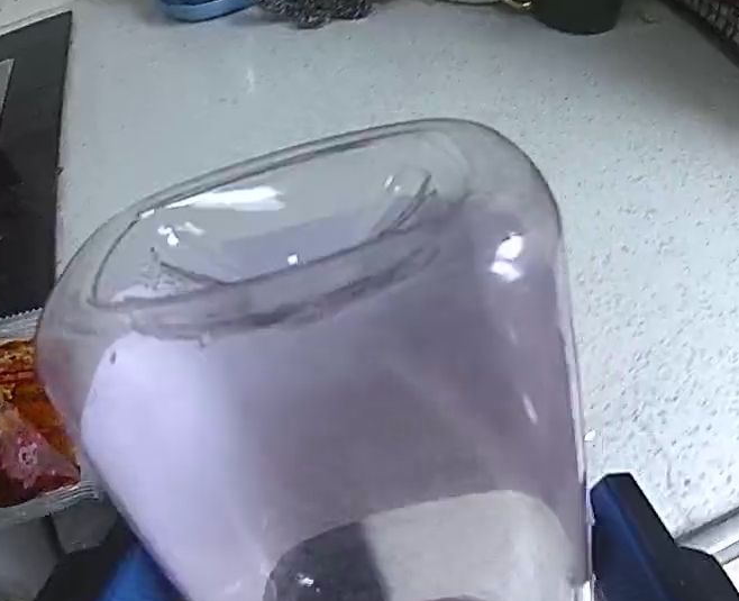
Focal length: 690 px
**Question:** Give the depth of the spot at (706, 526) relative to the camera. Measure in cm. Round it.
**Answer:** 28

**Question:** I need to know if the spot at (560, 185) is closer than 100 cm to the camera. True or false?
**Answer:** True.

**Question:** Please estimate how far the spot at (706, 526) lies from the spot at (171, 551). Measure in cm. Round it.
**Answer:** 28

